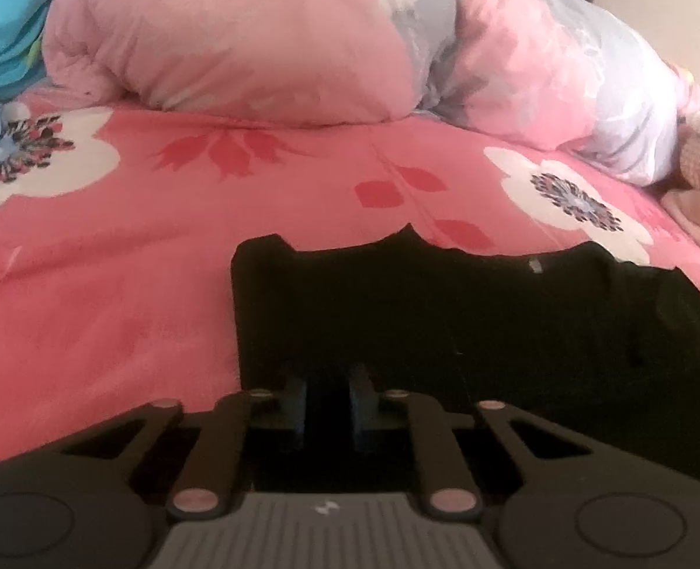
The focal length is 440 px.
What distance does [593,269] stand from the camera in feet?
1.088

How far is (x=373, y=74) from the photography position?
16.56 inches

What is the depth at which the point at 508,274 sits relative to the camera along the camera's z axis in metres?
0.291

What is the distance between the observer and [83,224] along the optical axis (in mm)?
227

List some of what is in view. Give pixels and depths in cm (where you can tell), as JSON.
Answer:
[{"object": "rolled pink quilt", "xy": [234, 35], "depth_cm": 32.9}, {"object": "black garment", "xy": [468, 316]}]

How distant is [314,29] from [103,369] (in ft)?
1.158

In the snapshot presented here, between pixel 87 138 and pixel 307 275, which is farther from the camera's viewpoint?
pixel 87 138

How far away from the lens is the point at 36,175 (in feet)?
0.851

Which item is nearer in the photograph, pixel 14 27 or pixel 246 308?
pixel 246 308

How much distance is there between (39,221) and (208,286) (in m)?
0.126

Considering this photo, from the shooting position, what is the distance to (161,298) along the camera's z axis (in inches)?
7.75

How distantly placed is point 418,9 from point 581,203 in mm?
309

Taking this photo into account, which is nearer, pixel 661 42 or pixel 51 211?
pixel 51 211

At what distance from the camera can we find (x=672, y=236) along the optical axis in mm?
536

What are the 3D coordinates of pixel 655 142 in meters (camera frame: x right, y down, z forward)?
(0.523, -0.234, 0.579)

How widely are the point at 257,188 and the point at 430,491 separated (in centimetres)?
28.7

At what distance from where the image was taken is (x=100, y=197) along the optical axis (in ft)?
0.839

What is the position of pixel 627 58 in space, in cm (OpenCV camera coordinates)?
(42.5, -33.2, 49.3)
